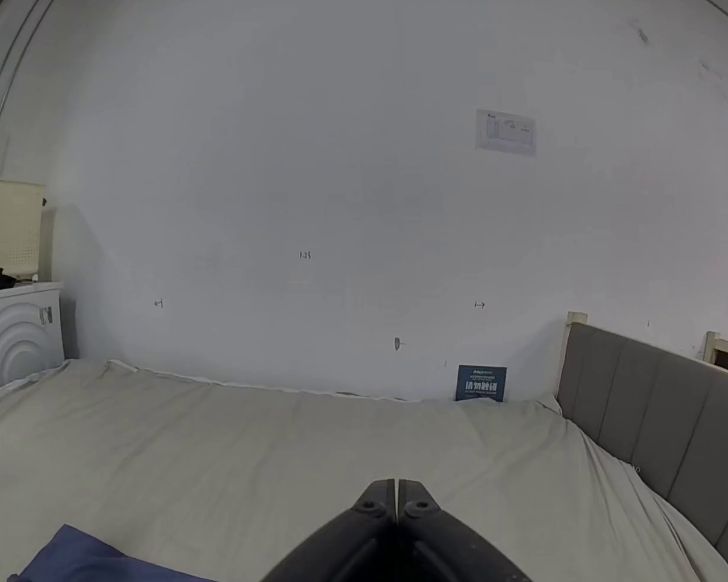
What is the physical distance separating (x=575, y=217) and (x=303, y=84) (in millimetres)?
1121

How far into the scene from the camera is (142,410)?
31.12 inches

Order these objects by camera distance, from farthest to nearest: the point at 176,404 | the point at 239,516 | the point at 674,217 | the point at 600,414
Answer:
1. the point at 674,217
2. the point at 176,404
3. the point at 600,414
4. the point at 239,516

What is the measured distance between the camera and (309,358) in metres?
1.173

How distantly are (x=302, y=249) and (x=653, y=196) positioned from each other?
4.563 feet

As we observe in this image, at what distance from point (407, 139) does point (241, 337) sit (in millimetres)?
926

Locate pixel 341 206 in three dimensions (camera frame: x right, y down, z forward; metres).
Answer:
(-0.079, -0.293, 1.142)

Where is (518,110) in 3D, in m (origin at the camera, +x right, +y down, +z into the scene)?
(0.540, -0.689, 1.051)

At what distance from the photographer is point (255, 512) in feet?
1.524

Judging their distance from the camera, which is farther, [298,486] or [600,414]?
[600,414]

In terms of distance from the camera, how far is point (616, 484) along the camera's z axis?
45.8cm

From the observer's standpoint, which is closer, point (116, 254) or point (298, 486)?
point (298, 486)

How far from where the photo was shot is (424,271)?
111.9 centimetres

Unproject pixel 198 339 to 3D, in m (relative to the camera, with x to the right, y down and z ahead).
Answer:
(-0.656, 0.171, 1.225)

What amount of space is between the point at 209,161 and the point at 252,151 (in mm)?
189

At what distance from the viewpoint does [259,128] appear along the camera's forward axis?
1165 mm

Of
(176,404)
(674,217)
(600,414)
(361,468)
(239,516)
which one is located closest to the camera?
(239,516)

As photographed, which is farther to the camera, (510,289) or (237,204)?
(237,204)

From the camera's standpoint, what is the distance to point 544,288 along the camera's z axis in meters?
1.069

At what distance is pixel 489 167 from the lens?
3.533 ft

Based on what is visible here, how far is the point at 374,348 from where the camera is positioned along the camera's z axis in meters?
1.147

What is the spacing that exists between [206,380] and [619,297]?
1.573 m

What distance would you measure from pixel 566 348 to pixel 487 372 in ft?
0.958
